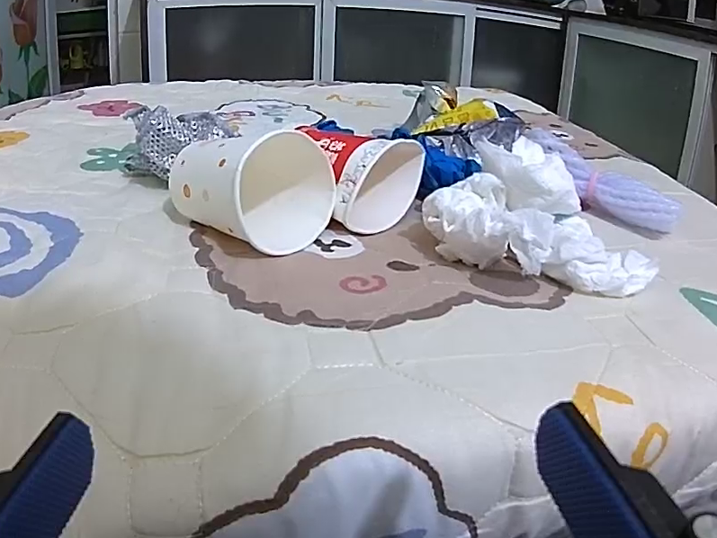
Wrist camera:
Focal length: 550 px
Using only one horizontal arrow key, which one, right or left, walks a crosshair from the small paper cup at 266,190 onto the red-printed cup at 376,174?
[a] right
[b] left
a
If the red-printed cup at 376,174 is struck on the side facing away from the small paper cup at 266,190, which way does it get knocked from the camera's view, right or left?
[a] right
[b] left
b
